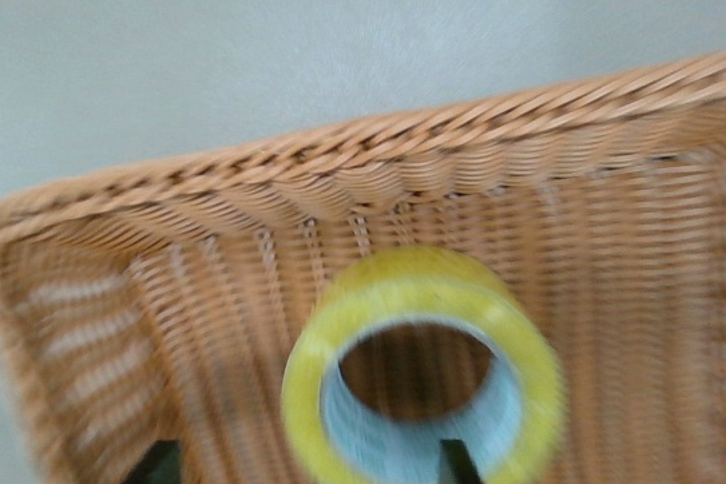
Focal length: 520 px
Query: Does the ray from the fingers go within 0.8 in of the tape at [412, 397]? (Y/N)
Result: N
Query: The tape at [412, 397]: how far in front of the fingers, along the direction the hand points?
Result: roughly 95 mm
